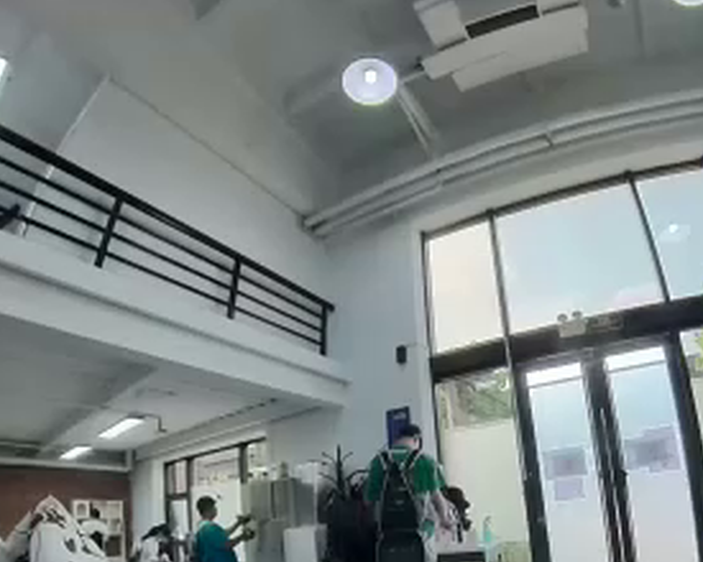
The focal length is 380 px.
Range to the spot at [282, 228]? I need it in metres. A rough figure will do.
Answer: approx. 5.10 m
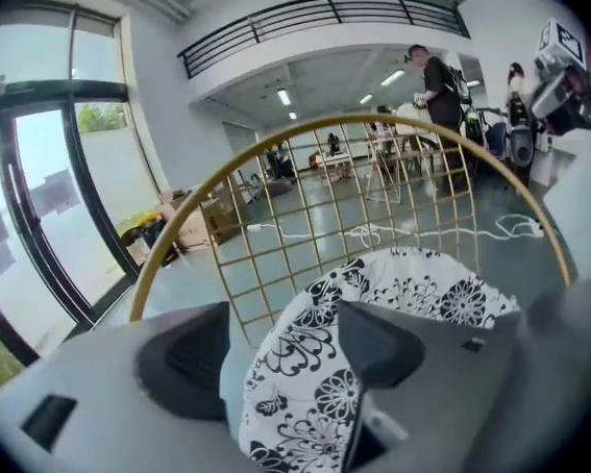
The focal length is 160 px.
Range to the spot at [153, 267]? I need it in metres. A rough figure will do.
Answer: approx. 0.10 m
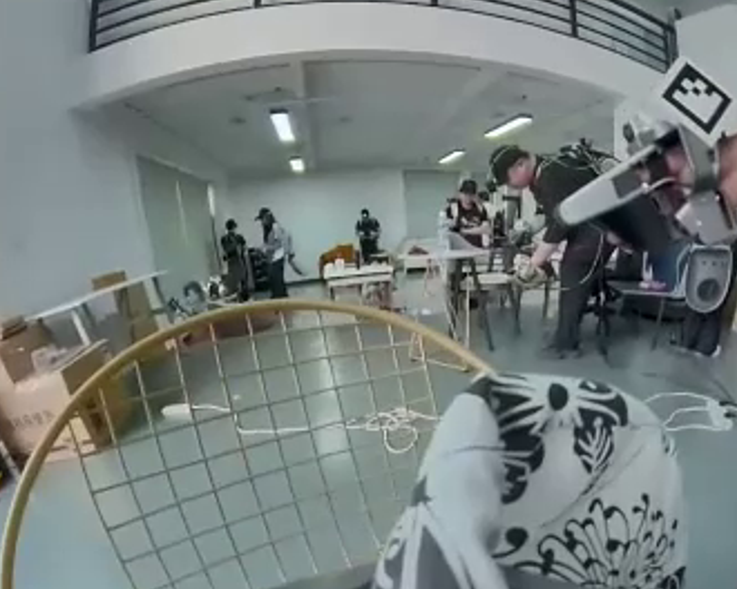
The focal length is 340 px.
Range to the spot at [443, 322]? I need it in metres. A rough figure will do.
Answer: approx. 3.00 m
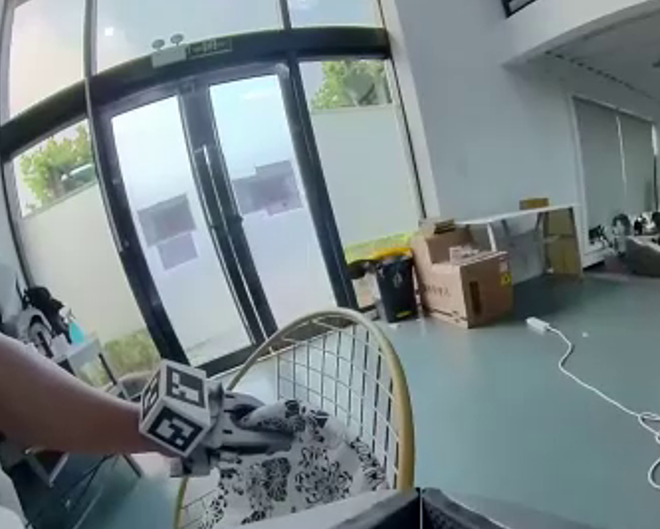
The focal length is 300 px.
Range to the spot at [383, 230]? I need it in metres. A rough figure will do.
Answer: approx. 2.80 m
